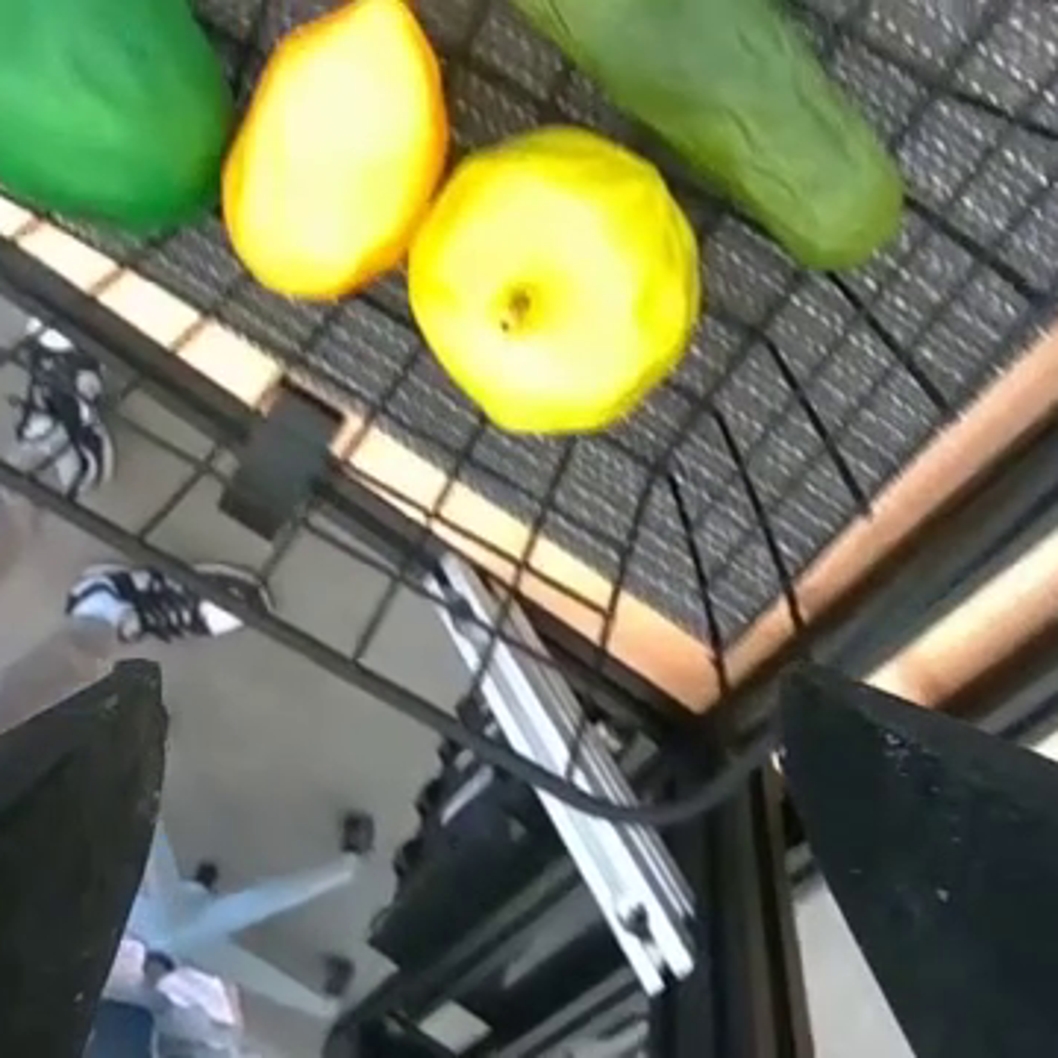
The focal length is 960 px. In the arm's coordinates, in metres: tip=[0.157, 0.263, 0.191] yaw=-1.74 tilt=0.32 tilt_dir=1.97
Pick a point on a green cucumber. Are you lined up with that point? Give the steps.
Green cucumber: pixel (706, 63)
Going straight down, the gripper lands at: (601, 325)
Offset right in the picture ≈ 0.016 m
Offset up in the picture ≈ 0.054 m
Picture right, in the arm's axes = (cos(yaw), sin(yaw)) = (cos(-1.74), sin(-1.74)) = (-0.168, -0.986)
Picture up, in the arm's axes = (-sin(yaw), cos(yaw)) = (0.986, -0.168)
Move = offset right × picture right + offset up × picture up = 0.016 × (-0.168, -0.986) + 0.054 × (0.986, -0.168) = (0.051, -0.025) m
Target = tip + move = (0.157, 0.263) + (0.051, -0.025) = (0.208, 0.238) m
Distance to move = √(0.051² + (-0.025)²) = 0.057 m
Lined up (within 0.02 m)? 0.057 ≥ 0.02, so no
